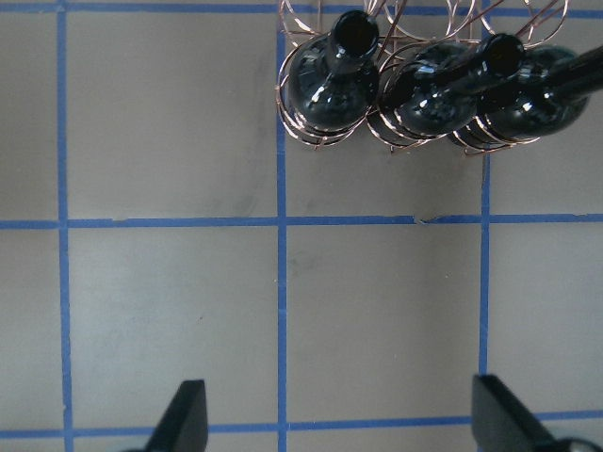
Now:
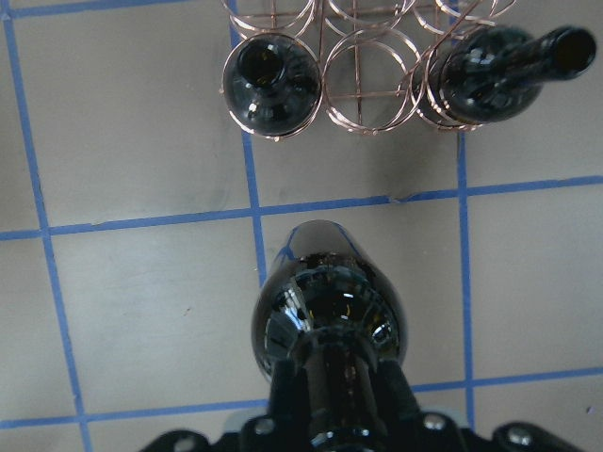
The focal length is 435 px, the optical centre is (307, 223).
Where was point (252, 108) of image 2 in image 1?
[315, 98]
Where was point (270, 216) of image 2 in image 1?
[296, 226]
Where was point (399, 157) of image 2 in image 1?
[426, 180]
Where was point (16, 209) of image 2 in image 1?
[36, 198]
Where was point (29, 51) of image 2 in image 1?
[77, 44]
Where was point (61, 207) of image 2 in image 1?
[84, 200]
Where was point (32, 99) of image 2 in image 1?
[72, 90]
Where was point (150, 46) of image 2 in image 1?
[197, 52]
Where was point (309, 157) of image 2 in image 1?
[340, 172]
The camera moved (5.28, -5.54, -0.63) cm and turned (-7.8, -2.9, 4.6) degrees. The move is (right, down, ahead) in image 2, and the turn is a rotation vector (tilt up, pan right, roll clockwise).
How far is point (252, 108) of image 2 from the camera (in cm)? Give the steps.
In image 1: (315, 98)
Lens distortion: small
With the camera's turn undone = (315, 98) rotated by (7.8, 2.9, -4.6) degrees = (325, 29)
Shift in y = 29 - 108 = -79 px
Pixels from centre = 29 - 223 = -194 px
Depth = (focal length * move down - pixels from centre * move ahead) / shift = (435 * (-5.54) - (-194) * (-0.63)) / (-79) = (-2409.9 - 122.22) / (-79) = -2532.12 / (-79) = 32.1 cm
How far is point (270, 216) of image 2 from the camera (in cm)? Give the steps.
In image 1: (296, 226)
Lens distortion: small
With the camera's turn undone = (296, 226) rotated by (7.8, 2.9, -4.6) degrees = (316, 167)
Shift in y = 167 - 216 = -49 px
Pixels from centre = 167 - 223 = -56 px
Depth = (focal length * move down - pixels from centre * move ahead) / shift = (435 * (-5.54) - (-56) * (-0.63)) / (-49) = (-2409.9 - 35.28) / (-49) = -2445.18 / (-49) = 49.9 cm
